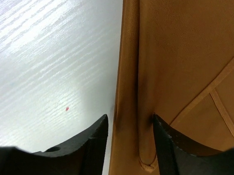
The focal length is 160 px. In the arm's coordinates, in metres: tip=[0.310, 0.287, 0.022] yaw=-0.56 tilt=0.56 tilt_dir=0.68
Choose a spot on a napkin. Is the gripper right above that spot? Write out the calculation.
Napkin: at (186, 43)
Where the gripper would land: (128, 113)
Offset right in the image ≈ 0.053 m
Offset up in the image ≈ 0.063 m
Image right, in the arm's axes = (cos(yaw), sin(yaw)) = (cos(-0.56), sin(-0.56)) = (0.847, -0.531)
Image up, in the arm's axes = (-sin(yaw), cos(yaw)) = (0.531, 0.847)
Move = offset right × image right + offset up × image up = 0.053 × (0.847, -0.531) + 0.063 × (0.531, 0.847) = (0.078, 0.025) m
Target = tip + move = (0.310, 0.287) + (0.078, 0.025) = (0.388, 0.312) m
Length of the move = √(0.078² + 0.025²) = 0.082 m
Lined up (within 0.02 m)? 0.082 ≥ 0.02, so no
